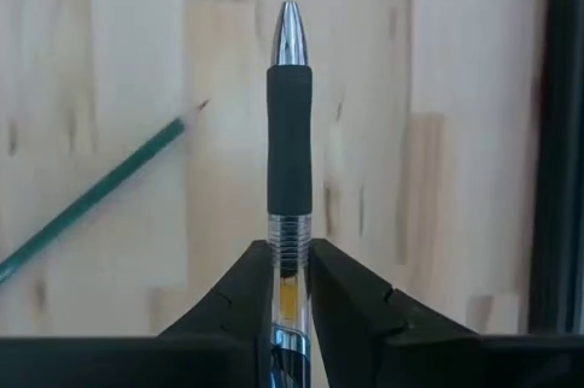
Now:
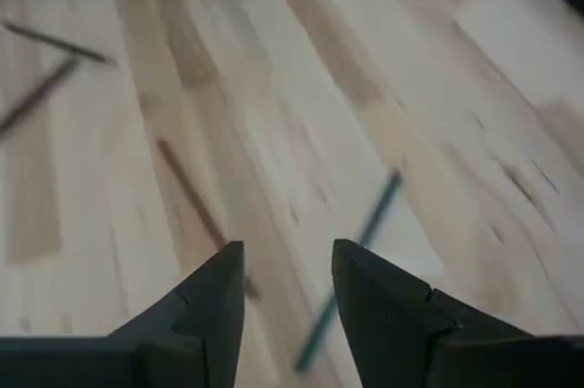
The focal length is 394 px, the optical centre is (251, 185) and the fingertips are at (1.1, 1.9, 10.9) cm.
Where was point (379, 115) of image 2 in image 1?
[221, 18]
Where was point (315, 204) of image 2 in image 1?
[54, 135]
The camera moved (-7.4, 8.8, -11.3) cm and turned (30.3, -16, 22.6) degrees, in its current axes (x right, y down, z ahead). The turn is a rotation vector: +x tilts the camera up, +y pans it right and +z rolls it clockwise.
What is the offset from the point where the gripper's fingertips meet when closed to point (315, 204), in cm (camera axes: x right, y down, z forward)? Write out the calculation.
Same point in image 1: (54, 135)
Lens distortion: small
With the camera's turn undone = (54, 135) rotated by (-30.3, 16, -22.6) degrees = (200, 406)
Disparity in y = 406 - 204 = 202 px
Pixels from centre = 406 - 185 = 221 px
Depth = (focal length * move down - pixels from centre * move ahead) / disparity = (394 * 8.8 - 221 * (-11.3)) / 202 = (3467.2 - (-2497.3)) / 202 = 5964.5 / 202 = 29.5 cm
Right of the camera = (x - centre x) * depth / focal length = (315 - 251) * 29.5 / 394 = 4.8 cm
Down from the camera = (y - centre y) * depth / focal length = (204 - 185) * 29.5 / 394 = 1.4 cm
Offset = (right, down, depth) - fingertips = (4.8, 1.4, 29.5) - (1.1, 1.9, 10.9) = (3.7, -0.5, 18.6) cm
Would the fingertips close on that exact spot? no
